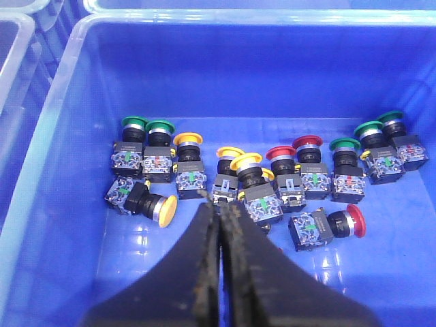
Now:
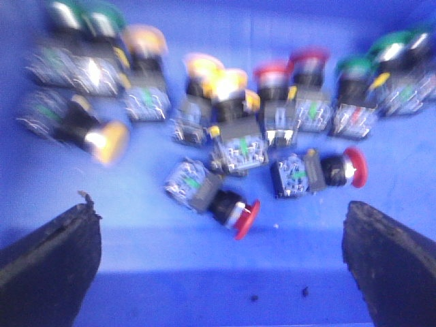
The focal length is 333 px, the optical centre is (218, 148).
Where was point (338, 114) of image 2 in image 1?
[335, 182]
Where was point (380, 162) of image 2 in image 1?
[378, 218]
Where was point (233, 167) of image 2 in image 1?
[257, 220]
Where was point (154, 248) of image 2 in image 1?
hidden
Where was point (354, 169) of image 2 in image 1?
[354, 222]
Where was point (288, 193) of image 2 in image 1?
[304, 243]
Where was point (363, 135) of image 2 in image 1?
[357, 196]
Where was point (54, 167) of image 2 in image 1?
[127, 234]
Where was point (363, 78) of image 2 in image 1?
[350, 154]
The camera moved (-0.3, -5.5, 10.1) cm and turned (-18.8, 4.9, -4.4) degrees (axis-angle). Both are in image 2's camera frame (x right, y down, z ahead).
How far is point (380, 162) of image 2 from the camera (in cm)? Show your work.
Match in image 1: (378, 218)
Lens distortion: small
Without the rotation = (378, 218) rotated by (18.8, -4.9, 4.4) degrees = (340, 117)
Disparity in y = 117 - 162 = -45 px
Pixels from centre = 117 - 148 = -31 px
Depth = (focal length * move down - pixels from centre * move ahead) / disparity = (333 * (-5.5) - (-31) * 10.1) / (-45) = (-1831.5 - (-313.1)) / (-45) = -1518.4 / (-45) = 33.7 cm
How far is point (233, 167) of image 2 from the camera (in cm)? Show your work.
Match in image 1: (257, 220)
Lens distortion: small
Without the rotation = (257, 220) rotated by (18.8, -4.9, 4.4) degrees = (226, 111)
Disparity in y = 111 - 167 = -56 px
Pixels from centre = 111 - 148 = -37 px
Depth = (focal length * move down - pixels from centre * move ahead) / disparity = (333 * (-5.5) - (-37) * 10.1) / (-56) = (-1831.5 - (-373.7)) / (-56) = -1457.8 / (-56) = 26.0 cm
